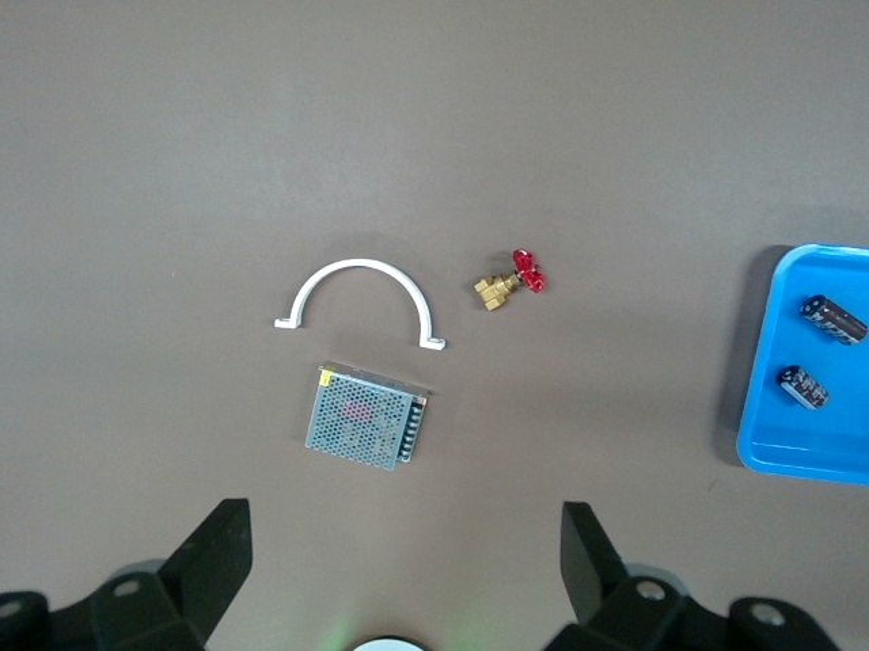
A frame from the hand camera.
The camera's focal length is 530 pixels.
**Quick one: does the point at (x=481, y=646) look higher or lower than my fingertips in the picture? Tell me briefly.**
In the picture, the point at (x=481, y=646) appears lower than the fingertips.

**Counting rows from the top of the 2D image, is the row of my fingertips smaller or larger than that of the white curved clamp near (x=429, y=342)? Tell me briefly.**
The row number is larger for the fingertips.

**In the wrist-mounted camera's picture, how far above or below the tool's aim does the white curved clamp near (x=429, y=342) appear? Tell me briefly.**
Offset is 1.1 centimetres up.

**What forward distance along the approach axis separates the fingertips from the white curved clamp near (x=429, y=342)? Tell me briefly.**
Roughly 44.4 centimetres.

